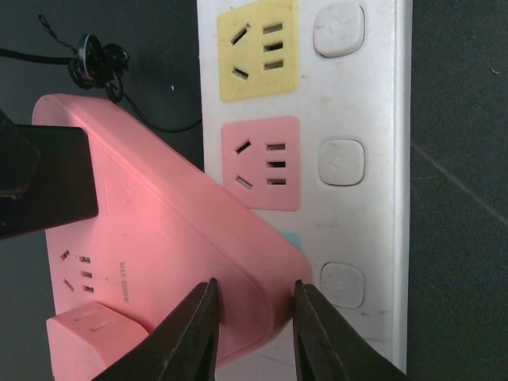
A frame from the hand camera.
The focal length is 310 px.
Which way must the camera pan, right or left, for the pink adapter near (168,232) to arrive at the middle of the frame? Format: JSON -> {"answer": "left"}
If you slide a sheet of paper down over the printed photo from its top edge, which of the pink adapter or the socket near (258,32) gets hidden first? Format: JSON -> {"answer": "the socket"}
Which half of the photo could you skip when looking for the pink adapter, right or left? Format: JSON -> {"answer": "right"}
